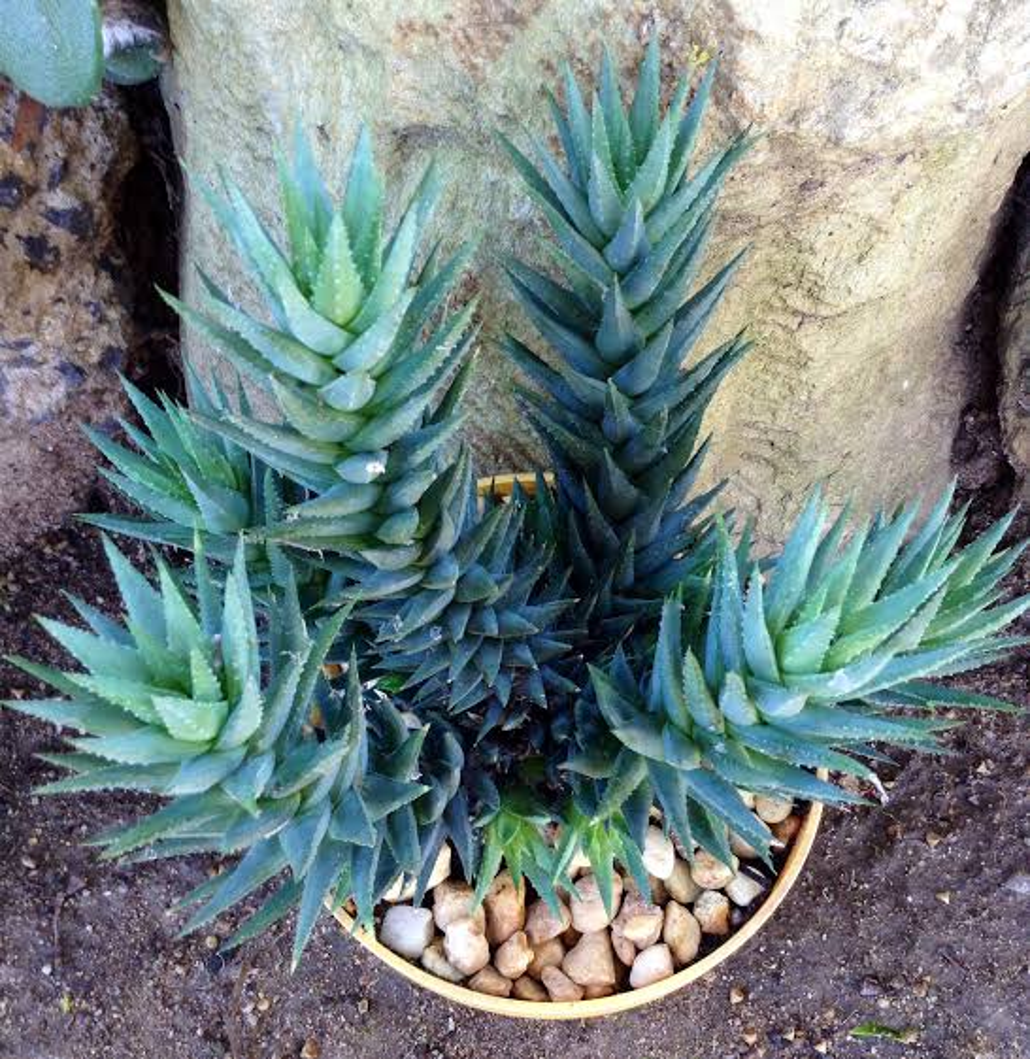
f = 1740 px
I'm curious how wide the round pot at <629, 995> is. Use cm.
Roughly 23.4 centimeters
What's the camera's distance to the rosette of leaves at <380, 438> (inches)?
Roughly 26.0 inches
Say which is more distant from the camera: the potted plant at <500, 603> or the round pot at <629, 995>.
The round pot
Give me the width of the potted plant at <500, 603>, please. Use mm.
Roughly 410 millimeters
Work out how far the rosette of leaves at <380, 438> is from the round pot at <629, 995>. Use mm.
Roughly 405 millimeters
